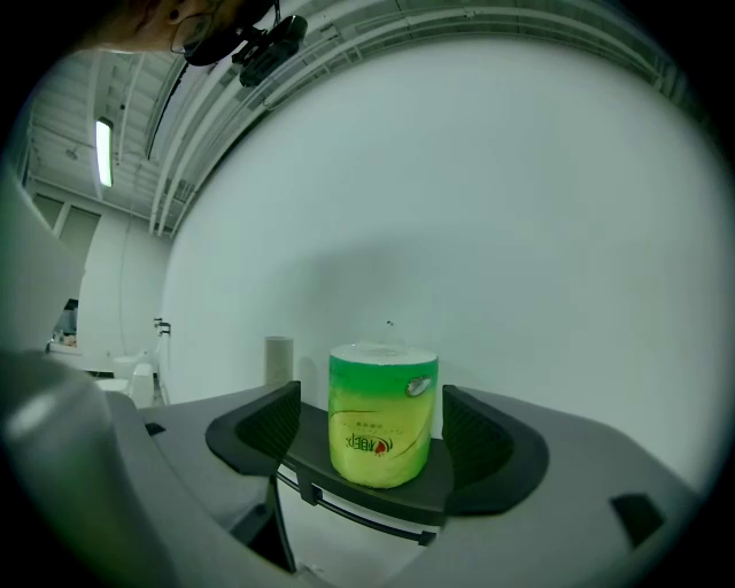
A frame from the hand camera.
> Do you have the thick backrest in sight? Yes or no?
no
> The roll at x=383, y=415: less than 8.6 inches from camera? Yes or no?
yes
